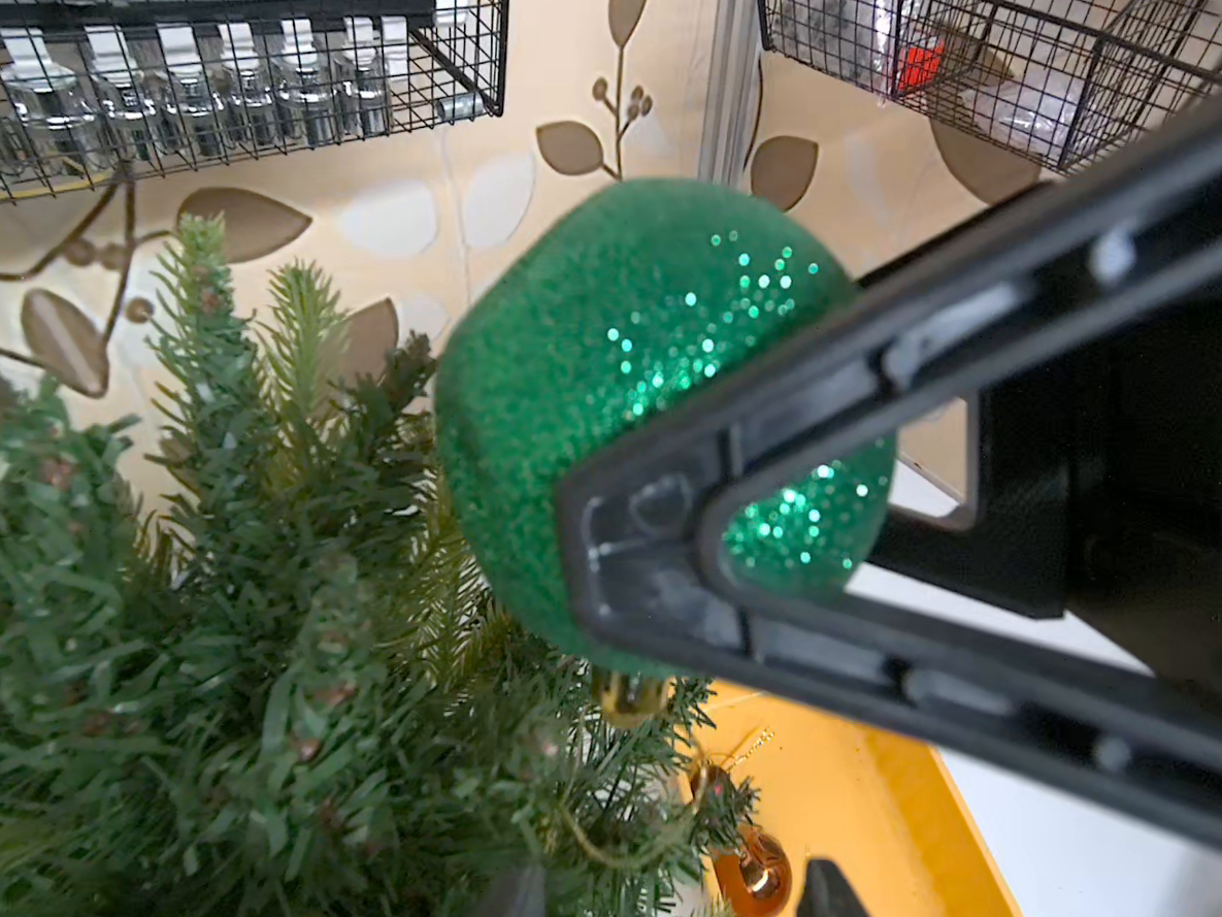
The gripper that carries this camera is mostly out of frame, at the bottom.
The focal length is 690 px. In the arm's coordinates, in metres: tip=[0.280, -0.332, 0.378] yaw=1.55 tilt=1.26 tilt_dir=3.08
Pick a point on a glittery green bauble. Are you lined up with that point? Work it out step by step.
Glittery green bauble: at (574, 327)
Where the gripper would land if lowered vertically: (673, 894)
Error right in the picture ≈ -0.017 m
Error up in the picture ≈ 0.025 m
Picture right, in the arm's axes = (cos(yaw), sin(yaw)) = (cos(1.55), sin(1.55)) = (0.021, 1.000)
Picture up, in the arm's axes = (-sin(yaw), cos(yaw)) = (-1.000, 0.021)
Move = error right * picture right + error up * picture up = -0.017 * (0.021, 1.000) + 0.025 * (-1.000, 0.021) = (-0.025, -0.016) m
New position = tip + move = (0.280, -0.332) + (-0.025, -0.016) = (0.255, -0.348) m
Length of the move = sqrt((-0.025)^2 + (-0.016)^2) = 0.030 m
Lined up (within 0.02 m)? 0.030 >= 0.02, so no
